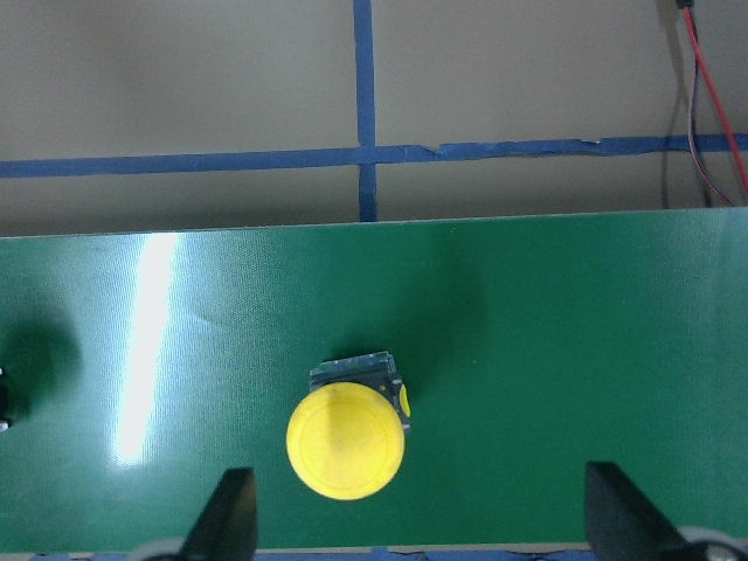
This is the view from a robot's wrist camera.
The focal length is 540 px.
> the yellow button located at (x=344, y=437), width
4.4 cm
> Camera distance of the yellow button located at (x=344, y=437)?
19.6 cm
